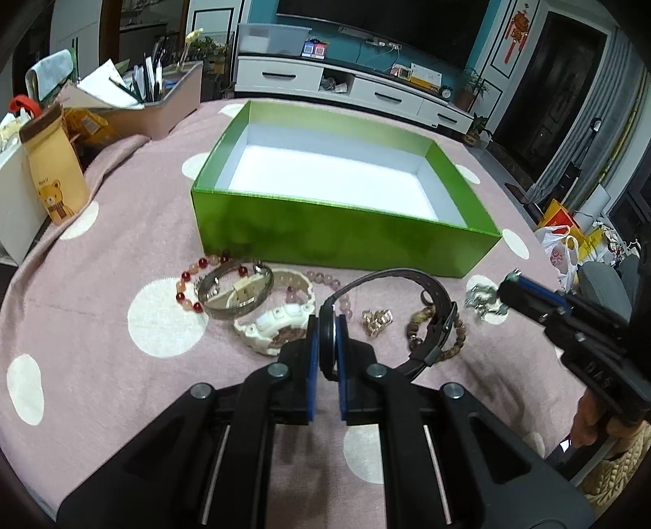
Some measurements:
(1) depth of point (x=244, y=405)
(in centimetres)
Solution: approx. 6 centimetres
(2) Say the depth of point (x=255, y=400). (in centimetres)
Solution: approx. 6 centimetres
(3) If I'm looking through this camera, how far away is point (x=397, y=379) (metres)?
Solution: approx. 0.07 metres
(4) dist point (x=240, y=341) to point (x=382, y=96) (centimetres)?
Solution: approx. 197 centimetres
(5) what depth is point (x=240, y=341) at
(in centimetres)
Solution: approx. 17 centimetres
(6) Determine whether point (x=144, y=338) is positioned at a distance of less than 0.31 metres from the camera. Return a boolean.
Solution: true
